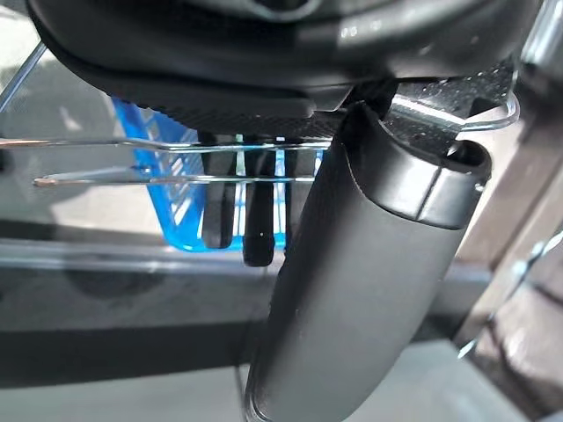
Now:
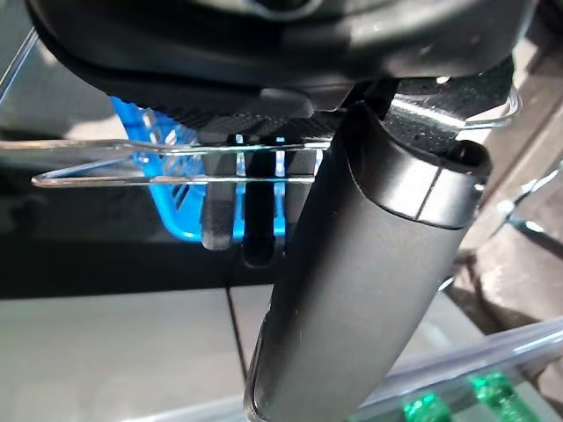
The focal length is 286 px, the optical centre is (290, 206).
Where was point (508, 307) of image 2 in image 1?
[537, 376]
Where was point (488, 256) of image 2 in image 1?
[508, 317]
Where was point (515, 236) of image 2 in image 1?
[532, 296]
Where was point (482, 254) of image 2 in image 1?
[502, 316]
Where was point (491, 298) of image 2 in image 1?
[517, 366]
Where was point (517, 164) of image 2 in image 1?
[524, 228]
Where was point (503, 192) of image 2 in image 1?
[514, 254]
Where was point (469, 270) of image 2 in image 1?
[491, 334]
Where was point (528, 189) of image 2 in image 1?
[538, 251]
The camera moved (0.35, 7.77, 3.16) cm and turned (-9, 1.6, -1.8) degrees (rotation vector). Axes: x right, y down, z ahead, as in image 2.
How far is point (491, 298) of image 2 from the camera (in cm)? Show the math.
Same point in image 1: (517, 366)
Lens distortion: small
Corrected for the turn = (517, 366) rotated by (9, -1.6, 1.8) degrees = (485, 315)
Shift in y = 315 - 298 = 17 px
Pixels from centre = 315 - 206 = 109 px
Depth = (focal length · move down - pixels from centre · move ahead) / shift = (286 · 7.77 - 109 · 3.16) / 17 = (2222.22 - 344.44) / 17 = 1877.78 / 17 = 110.5 cm
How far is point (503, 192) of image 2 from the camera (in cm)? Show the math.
Same point in image 1: (514, 254)
Lens distortion: small
Corrected for the turn = (514, 254) rotated by (9, -1.6, 1.8) degrees = (497, 215)
Shift in y = 215 - 192 = 23 px
Pixels from centre = 215 - 206 = 9 px
Depth = (focal length · move down - pixels from centre · move ahead) / shift = (286 · 7.77 - 9 · 3.16) / 23 = (2222.22 - 28.44) / 23 = 2193.78 / 23 = 95.4 cm
